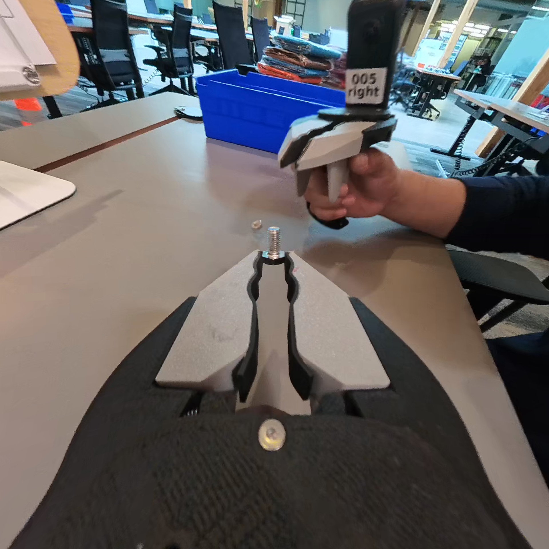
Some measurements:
depth from camera for the small silver nut at pixel (256, 223)
Measure in centimeters. -> 30.8 centimetres
What's nearer the camera in this picture, the black chair at pixel (499, 279) or the grey table at pixel (148, 237)? -> The grey table
Where along the depth axis is the blue bin at pixel (252, 113), counting from the camera (centimeters)? -> 44.6 centimetres
